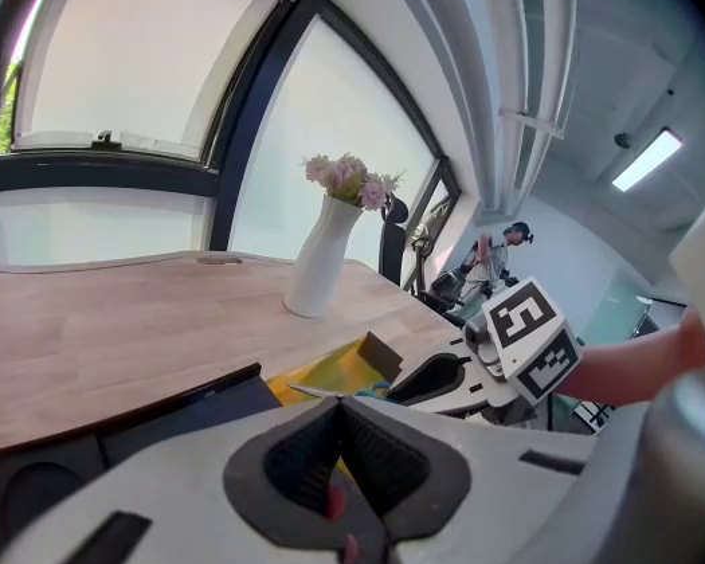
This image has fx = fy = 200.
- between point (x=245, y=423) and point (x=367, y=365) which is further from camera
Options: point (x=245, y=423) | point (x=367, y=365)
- point (x=367, y=365)
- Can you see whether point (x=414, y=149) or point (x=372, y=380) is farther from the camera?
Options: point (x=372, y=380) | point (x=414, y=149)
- point (x=414, y=149)
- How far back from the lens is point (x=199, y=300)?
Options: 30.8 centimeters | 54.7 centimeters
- 30.8 centimeters
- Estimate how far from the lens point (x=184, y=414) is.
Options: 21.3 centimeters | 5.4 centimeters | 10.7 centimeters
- 10.7 centimeters
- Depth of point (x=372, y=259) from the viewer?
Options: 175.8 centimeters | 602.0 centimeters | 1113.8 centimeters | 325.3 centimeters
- 175.8 centimeters
